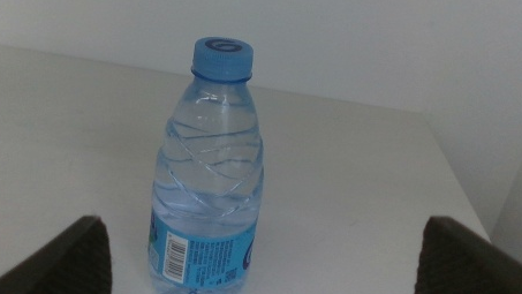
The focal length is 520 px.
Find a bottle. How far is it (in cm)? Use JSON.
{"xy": [209, 180], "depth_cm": 27.7}
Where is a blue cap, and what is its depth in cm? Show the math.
Pixel: (224, 54)
Edge pixels: (194, 56), (251, 63)
Size in the image = √((251 − 194)² + (63 − 56)²) = 57 px
Actual size ≈ 3.0 cm
Depth = focal length × actual size / size in the image = 520 × 3.0 / 57 = 27.4 cm
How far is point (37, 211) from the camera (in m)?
0.38
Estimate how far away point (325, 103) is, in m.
0.64
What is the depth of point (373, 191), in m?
0.47
